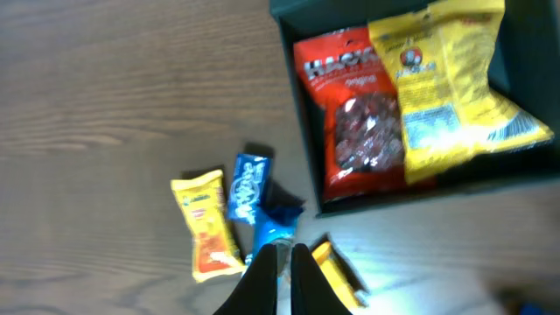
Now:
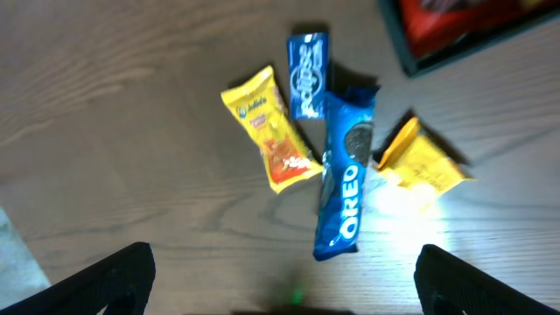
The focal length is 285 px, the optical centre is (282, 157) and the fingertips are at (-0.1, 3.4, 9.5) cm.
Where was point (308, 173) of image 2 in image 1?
[230, 270]
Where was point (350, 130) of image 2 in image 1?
[270, 243]
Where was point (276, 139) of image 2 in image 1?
[209, 232]
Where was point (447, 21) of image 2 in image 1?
[354, 178]
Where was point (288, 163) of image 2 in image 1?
[214, 256]
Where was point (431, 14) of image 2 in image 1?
[343, 170]
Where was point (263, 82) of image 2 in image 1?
[210, 182]
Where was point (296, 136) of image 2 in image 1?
[227, 234]
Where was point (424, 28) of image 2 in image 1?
[336, 178]
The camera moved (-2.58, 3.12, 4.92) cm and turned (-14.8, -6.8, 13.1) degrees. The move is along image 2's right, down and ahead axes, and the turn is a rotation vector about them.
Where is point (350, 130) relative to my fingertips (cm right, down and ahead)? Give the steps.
Match in image 1: (270, 243)
Lens distortion: small
Corrected for the turn = (270, 243) rotated by (14.8, 6.8, -13.1) degrees = (314, 164)
Parallax in x = 314 − 350 = -36 px
Pixels from centre = 314 − 282 = 32 px
Depth = (focal length × move right − pixels from centre × move ahead) ÷ parallax = (285 × (-2.58) − 32 × 4.92) ÷ (-36) = (-735.3 − 157.44) ÷ (-36) = -892.74 ÷ (-36) = 24.8 cm
Right of the camera = (x − centre x) × depth ÷ focal length = (350 − 282) × 24.8 ÷ 285 = 5.9 cm
Down from the camera = (y − centre y) × depth ÷ focal length = (130 − 157) × 24.8 ÷ 285 = -2.3 cm
From the fingertips = (right, down, depth) − fingertips = (5.9, -2.3, 24.8) − (-0.1, 3.4, 9.5) = (6.0, -5.7, 15.3) cm
If I closed now, would that point be between the fingertips? no
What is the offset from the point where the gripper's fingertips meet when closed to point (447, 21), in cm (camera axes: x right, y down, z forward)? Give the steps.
Match in image 1: (354, 178)
Lens distortion: small
Corrected for the turn = (354, 178) rotated by (14.8, 6.8, -13.1) degrees = (388, 81)
Parallax in y = 81 − 21 = 60 px
Pixels from centre = 81 − 157 = -76 px
Depth = (focal length × move down − pixels from centre × move ahead) ÷ parallax = (285 × 3.12 − (-76) × 4.92) ÷ 60 = (889.2 − (-373.92)) ÷ 60 = 1263.12 ÷ 60 = 21.1 cm
Right of the camera ≈ 12.4 cm
Down from the camera ≈ -10.2 cm
From the fingertips = (right, down, depth) − fingertips = (12.4, -10.2, 21.1) − (-0.1, 3.4, 9.5) = (12.5, -13.6, 11.6) cm
If I closed now, would that point be between the fingertips? no
